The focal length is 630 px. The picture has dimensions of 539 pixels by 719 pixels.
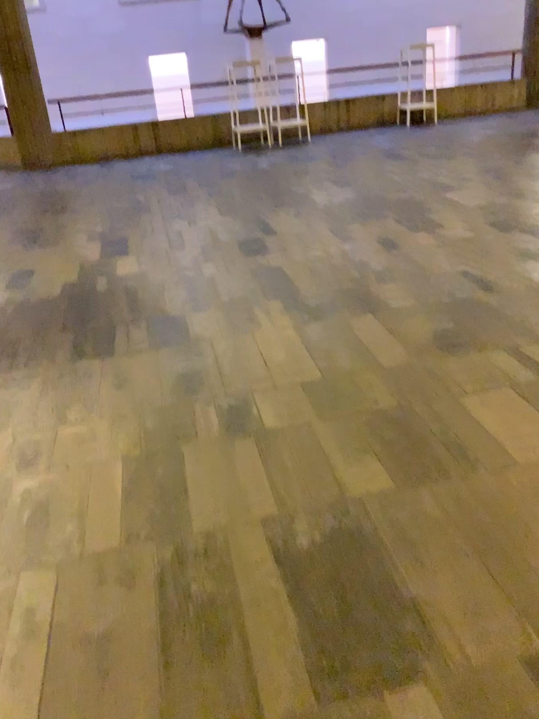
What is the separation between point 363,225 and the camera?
4556 mm

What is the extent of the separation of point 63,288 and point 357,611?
2963 mm

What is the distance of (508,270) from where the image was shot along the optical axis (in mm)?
3640

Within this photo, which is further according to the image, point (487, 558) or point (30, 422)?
point (30, 422)

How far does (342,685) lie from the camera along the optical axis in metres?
1.33

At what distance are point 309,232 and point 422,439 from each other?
2.77m

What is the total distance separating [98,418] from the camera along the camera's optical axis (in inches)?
95.2

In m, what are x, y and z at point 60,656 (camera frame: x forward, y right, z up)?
(1.45, -0.48, -0.68)

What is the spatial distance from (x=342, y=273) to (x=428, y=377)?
140 centimetres

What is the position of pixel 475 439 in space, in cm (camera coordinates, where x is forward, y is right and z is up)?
(208, 68, -26)

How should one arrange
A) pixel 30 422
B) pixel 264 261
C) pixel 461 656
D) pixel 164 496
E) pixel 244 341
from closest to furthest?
pixel 461 656
pixel 164 496
pixel 30 422
pixel 244 341
pixel 264 261

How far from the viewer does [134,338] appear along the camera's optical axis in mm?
3096

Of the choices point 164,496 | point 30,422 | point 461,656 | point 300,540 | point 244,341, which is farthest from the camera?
point 244,341

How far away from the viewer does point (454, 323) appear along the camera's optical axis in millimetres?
2979

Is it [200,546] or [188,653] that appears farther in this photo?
[200,546]

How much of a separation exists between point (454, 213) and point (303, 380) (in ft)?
8.55

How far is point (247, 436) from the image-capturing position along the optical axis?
7.35 feet

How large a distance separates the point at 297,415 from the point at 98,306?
1677mm

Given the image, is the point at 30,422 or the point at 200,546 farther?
the point at 30,422

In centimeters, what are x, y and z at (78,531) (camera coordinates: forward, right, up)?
(184, -56, -50)

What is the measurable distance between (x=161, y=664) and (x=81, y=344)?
1.95 meters

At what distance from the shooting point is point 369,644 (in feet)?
4.62

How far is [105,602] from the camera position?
5.20 ft
